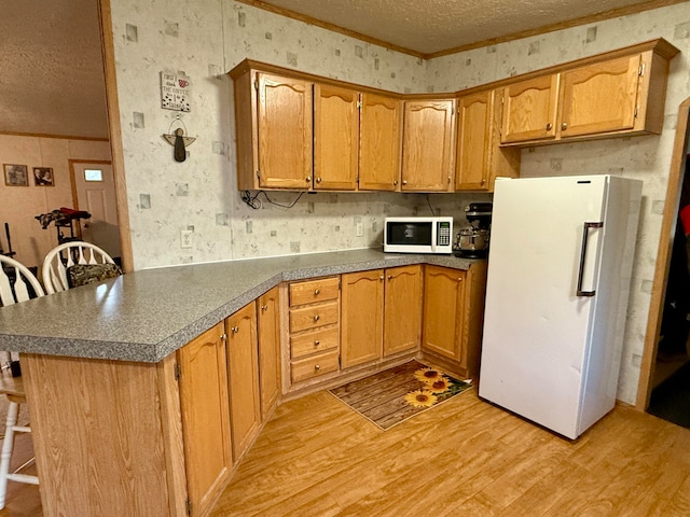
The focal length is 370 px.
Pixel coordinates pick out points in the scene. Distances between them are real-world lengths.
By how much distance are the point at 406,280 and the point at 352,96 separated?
145 cm

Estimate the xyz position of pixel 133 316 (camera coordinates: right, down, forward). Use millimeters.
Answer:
(-810, 221, 1404)

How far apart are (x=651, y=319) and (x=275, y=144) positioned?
8.78ft

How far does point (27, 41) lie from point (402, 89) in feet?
10.1

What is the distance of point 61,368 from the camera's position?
4.09 ft

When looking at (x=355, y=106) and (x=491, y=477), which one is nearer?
(x=491, y=477)

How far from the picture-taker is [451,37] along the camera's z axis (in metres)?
3.00

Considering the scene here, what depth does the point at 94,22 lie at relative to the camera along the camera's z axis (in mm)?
2592

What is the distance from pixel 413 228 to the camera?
2984 millimetres

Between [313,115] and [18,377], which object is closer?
[18,377]

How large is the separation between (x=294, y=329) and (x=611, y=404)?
7.06 feet

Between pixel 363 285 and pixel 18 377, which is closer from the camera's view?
pixel 18 377

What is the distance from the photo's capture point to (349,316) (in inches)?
105

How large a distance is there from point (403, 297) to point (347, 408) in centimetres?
95

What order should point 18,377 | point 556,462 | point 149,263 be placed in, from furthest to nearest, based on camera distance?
point 149,263 > point 556,462 > point 18,377

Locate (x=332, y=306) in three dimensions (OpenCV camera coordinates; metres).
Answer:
(-0.09, 0.33, 2.56)

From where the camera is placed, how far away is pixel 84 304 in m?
1.57

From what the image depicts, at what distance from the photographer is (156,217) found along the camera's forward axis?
2.34 meters

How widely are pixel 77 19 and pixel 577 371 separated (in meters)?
3.91

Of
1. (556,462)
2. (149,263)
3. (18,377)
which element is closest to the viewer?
(18,377)

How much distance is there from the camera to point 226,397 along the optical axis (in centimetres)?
168

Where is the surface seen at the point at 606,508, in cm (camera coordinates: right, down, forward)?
(119, 114, 167)

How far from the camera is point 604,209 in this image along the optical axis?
6.26 feet
